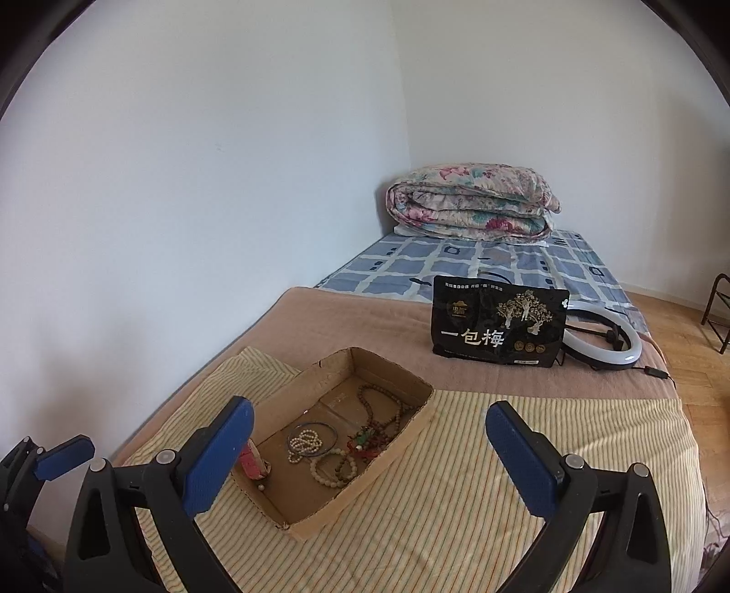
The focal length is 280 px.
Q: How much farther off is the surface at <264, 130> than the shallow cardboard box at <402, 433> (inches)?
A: roughly 10.2 inches
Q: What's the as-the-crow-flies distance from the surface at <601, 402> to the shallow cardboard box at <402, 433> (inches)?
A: roughly 13.4 inches
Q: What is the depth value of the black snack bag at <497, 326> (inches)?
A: roughly 17.1 inches
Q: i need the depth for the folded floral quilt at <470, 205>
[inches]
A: roughly 40.9 inches
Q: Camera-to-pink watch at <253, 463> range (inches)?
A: roughly 11.0 inches
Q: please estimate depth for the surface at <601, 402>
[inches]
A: roughly 12.7 inches
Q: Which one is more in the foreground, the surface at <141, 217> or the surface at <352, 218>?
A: the surface at <141, 217>
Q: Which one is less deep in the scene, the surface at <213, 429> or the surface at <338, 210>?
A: the surface at <213, 429>
